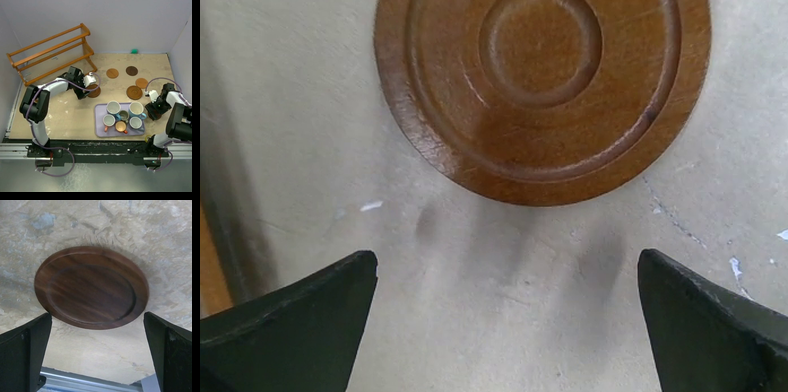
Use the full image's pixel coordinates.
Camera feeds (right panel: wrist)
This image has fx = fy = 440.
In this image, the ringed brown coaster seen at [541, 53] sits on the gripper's right.
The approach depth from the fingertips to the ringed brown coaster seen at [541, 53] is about 5 cm.
